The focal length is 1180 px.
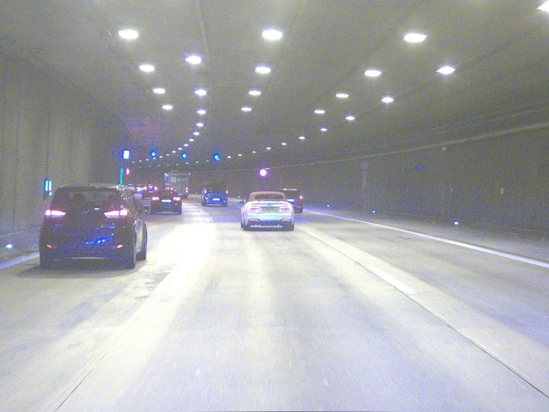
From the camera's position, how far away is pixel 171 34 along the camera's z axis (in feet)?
92.8

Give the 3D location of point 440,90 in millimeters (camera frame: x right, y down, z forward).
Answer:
(5702, -3937, 40378)

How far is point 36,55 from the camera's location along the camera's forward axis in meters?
32.1

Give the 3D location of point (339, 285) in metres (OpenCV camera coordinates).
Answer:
(1.03, 1.24, 18.58)

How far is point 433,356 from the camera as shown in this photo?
10.7 m

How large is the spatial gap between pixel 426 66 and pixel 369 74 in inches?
142

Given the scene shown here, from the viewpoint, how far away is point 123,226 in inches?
802

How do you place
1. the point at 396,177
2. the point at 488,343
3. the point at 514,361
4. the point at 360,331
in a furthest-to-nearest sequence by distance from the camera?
the point at 396,177
the point at 360,331
the point at 488,343
the point at 514,361

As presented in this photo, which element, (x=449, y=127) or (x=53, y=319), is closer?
(x=53, y=319)

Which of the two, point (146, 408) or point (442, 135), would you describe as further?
point (442, 135)

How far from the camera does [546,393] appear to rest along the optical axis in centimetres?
878

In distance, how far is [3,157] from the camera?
29297 mm

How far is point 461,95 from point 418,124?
692 inches

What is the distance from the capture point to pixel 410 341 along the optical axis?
1176 cm

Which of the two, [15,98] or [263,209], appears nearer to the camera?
[15,98]

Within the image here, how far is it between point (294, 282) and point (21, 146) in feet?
48.0

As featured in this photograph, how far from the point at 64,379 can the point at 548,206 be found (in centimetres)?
3123

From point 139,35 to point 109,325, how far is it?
15179 mm

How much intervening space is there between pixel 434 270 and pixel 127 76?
68.6 feet

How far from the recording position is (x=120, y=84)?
43724 mm

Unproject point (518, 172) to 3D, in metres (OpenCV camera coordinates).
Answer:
(8.91, -1.22, 42.83)

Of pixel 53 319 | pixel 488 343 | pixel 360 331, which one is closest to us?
pixel 488 343

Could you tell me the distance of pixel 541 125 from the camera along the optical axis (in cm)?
3838
